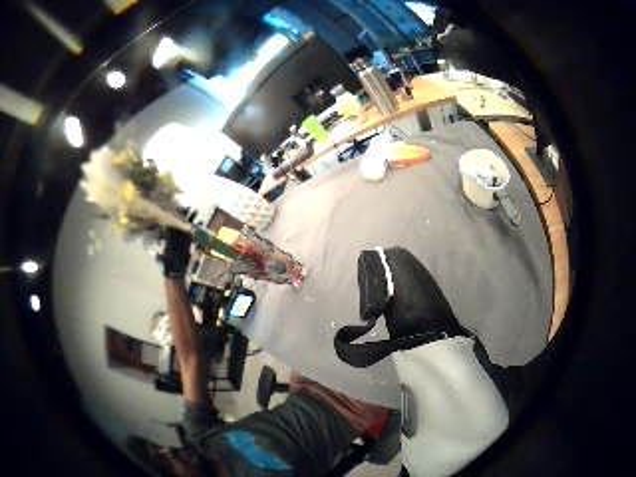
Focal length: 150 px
Q: what is distance of point 448,245 to the camera
I need it in metres. No need to be exact. Tell me briefly.
A: Seen from the camera, point 448,245 lies at a depth of 0.24 m.
